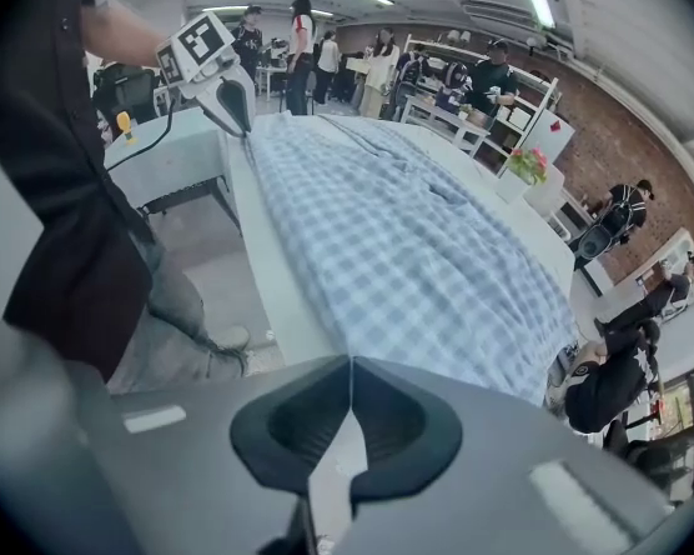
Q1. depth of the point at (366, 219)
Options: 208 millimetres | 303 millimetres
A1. 208 millimetres

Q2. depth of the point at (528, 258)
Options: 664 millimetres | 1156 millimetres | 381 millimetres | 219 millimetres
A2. 219 millimetres

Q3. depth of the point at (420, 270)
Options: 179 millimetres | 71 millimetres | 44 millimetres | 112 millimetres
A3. 179 millimetres

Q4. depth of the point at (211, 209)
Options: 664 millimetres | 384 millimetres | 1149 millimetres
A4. 1149 millimetres

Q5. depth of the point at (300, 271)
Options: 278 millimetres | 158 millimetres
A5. 158 millimetres

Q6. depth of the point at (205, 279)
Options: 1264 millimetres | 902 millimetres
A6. 902 millimetres

